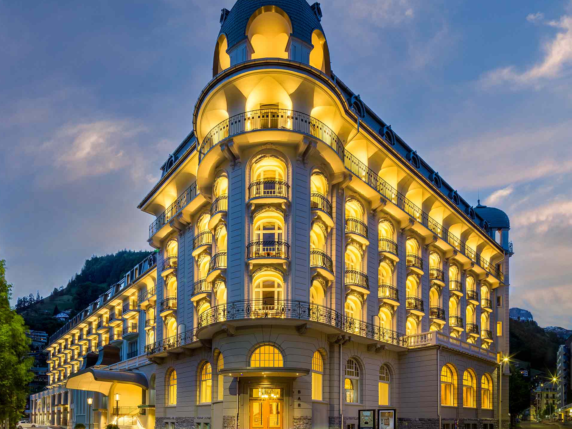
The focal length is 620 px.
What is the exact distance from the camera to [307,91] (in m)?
38.2

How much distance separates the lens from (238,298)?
120 ft

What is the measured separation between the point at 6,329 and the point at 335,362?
859 inches

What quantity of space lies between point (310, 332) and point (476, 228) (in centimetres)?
3463

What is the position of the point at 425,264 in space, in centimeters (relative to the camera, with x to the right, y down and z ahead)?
(1227, 435, 5445)

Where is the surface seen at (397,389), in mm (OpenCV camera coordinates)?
(8441, 13227, 46821)

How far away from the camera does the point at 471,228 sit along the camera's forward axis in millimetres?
64409

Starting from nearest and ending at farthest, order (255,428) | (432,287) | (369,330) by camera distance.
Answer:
(255,428), (369,330), (432,287)

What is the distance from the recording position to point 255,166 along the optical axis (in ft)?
127

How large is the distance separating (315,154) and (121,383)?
3354 centimetres

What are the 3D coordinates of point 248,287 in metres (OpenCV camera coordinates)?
(-2.24, 4.35, 36.60)

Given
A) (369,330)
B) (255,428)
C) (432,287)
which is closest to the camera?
(255,428)

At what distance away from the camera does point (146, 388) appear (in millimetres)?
57898

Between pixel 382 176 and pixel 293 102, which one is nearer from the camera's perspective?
pixel 293 102

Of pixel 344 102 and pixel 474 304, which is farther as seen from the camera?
pixel 474 304

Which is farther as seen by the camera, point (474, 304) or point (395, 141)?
point (474, 304)

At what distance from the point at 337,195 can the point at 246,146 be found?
7.82 metres

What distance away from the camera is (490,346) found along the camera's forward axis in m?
70.2

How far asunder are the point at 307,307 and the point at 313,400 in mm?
5516

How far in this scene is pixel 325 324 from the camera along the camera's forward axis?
3619cm

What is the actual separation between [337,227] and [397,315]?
35.5 ft

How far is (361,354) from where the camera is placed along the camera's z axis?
4269cm

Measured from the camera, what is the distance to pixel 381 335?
45126 millimetres
